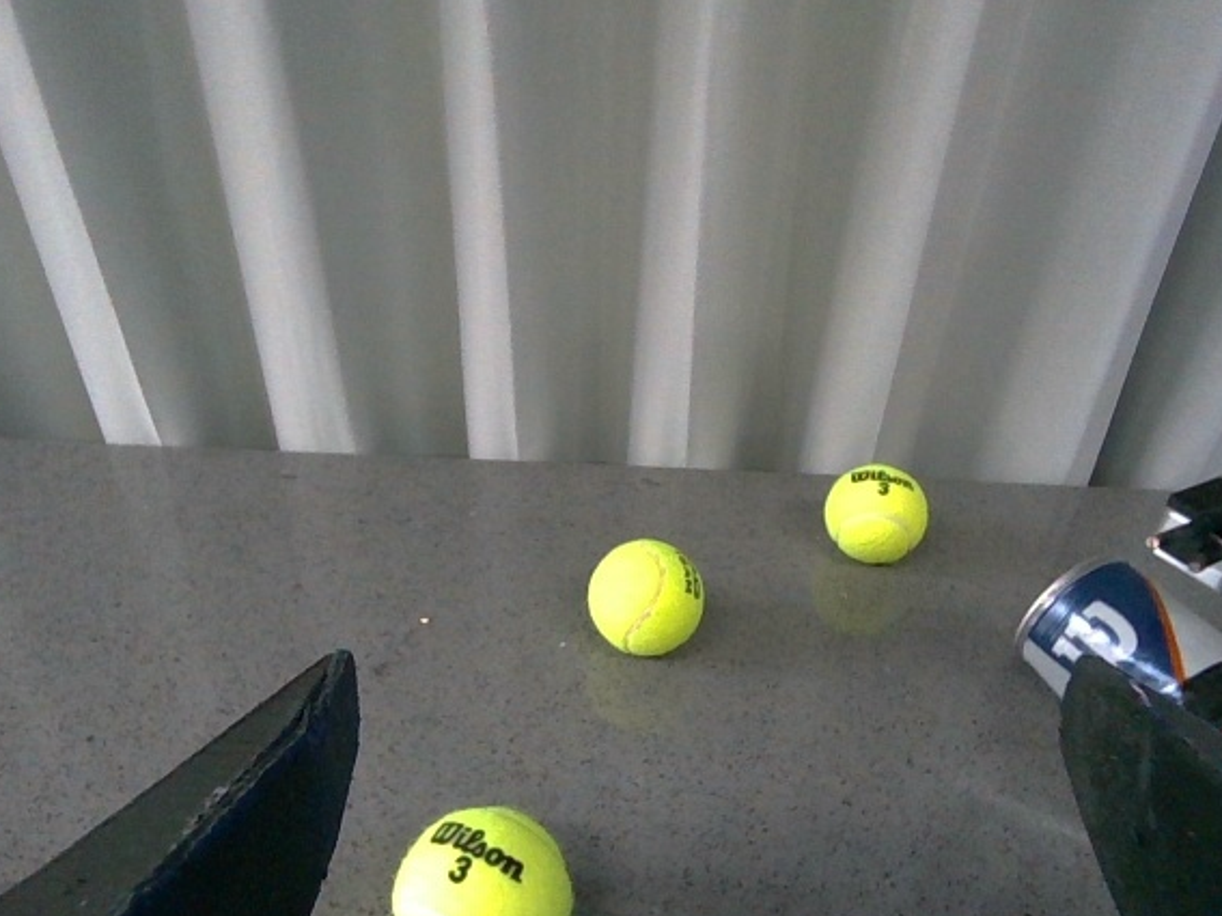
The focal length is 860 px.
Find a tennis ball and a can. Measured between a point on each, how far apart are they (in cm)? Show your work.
Tennis ball: pixel (483, 889), depth ≈ 30.7 cm
Can: pixel (1106, 613), depth ≈ 38.2 cm
Gap across the image ≈ 28.1 cm
Depth gap = 38.2 - 30.7 = 7.5 cm
Straight-line distance = √(gap across the image² + depth gap²) = √(28.1² + 7.5²) = 29.1 cm
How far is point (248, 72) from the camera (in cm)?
54.1
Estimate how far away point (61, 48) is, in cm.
54.2
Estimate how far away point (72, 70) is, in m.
0.551
